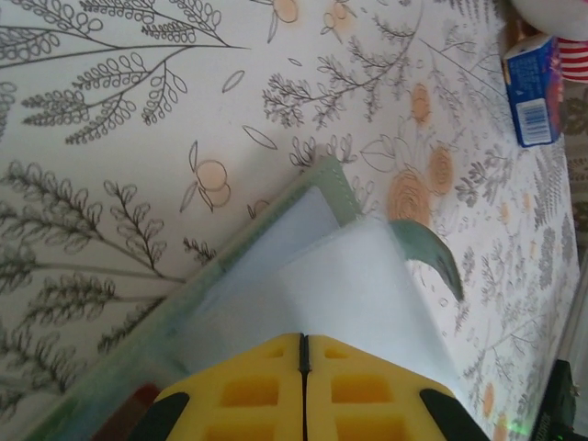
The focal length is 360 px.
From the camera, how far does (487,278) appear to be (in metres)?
0.24

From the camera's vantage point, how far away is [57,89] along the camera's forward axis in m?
0.08

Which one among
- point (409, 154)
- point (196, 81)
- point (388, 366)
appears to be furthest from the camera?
point (409, 154)

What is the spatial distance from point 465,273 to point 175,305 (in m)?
0.18

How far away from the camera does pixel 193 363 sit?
0.308 feet

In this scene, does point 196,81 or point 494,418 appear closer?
point 196,81

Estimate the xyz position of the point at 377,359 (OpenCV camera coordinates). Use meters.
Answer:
(0.017, 0.029, 0.075)

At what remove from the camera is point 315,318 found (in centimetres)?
12.5

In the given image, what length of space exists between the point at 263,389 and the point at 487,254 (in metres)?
0.22

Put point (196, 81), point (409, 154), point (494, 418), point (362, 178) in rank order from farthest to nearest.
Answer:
point (494, 418)
point (409, 154)
point (362, 178)
point (196, 81)

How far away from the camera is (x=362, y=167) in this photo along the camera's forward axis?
0.15m

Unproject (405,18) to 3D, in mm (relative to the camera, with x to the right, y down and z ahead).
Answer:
(54, -100, 175)

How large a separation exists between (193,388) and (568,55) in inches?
14.34

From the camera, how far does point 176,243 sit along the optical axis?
9.5cm

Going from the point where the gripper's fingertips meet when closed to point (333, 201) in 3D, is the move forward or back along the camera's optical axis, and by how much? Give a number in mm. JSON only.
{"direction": "forward", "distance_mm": 39}

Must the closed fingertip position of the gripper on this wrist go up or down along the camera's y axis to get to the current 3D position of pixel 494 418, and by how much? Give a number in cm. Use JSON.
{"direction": "down", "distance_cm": 10.4}

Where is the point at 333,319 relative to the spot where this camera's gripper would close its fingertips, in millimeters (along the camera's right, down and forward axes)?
(12, 2, 37)

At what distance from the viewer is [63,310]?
3.03 inches

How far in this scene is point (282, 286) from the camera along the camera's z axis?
0.380ft

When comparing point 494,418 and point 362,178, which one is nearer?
point 362,178

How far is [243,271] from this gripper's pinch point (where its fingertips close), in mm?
29

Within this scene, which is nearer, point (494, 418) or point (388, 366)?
point (388, 366)

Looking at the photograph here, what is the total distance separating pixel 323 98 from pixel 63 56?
3.29 inches

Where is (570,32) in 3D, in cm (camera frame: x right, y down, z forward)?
(18.2, -12.5, 23.6)

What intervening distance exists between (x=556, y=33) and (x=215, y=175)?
0.903 feet

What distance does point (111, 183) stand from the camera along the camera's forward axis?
84 mm

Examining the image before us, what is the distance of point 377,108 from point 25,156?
12.9 centimetres
